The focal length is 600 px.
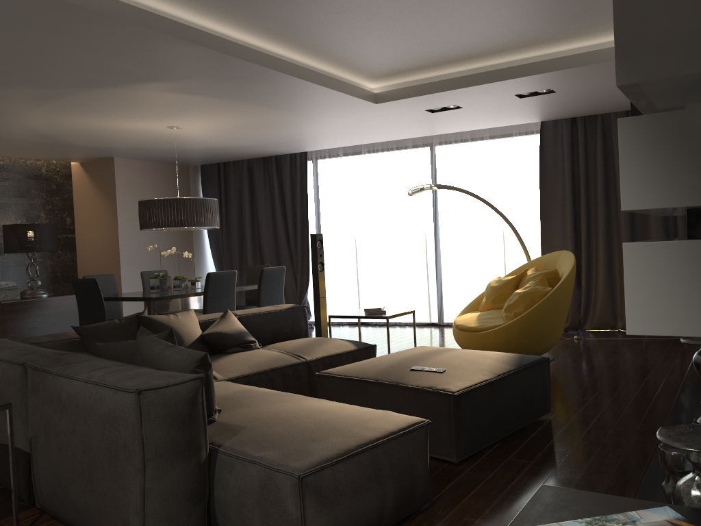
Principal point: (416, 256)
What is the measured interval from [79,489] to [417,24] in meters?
3.46

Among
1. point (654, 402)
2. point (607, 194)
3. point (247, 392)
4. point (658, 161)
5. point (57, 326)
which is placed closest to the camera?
point (658, 161)

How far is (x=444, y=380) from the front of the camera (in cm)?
321

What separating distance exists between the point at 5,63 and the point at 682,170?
186 inches

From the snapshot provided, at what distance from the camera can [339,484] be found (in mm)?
2128

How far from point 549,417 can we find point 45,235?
6848mm

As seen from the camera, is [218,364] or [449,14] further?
[449,14]

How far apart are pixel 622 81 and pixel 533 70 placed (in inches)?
175

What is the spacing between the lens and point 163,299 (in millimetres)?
5628

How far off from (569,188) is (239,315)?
164 inches

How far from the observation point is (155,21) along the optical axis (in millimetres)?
3656

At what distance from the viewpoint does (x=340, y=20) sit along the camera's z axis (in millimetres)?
4136

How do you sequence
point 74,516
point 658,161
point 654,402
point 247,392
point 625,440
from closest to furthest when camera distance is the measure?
point 658,161
point 74,516
point 247,392
point 625,440
point 654,402

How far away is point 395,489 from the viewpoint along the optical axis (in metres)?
2.33

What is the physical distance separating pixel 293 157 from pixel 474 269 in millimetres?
3193

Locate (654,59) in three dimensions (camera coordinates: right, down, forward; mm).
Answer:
(334, -276, 845)

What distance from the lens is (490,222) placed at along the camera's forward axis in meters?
7.89

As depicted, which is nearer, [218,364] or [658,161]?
[658,161]

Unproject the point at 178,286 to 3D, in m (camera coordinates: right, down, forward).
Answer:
(-2.53, 0.31, 6.38)

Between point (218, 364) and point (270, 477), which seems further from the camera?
point (218, 364)

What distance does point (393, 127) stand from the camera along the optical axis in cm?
698

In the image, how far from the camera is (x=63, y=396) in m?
2.45

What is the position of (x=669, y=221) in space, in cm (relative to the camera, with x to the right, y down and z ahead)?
(285, -40, 679)
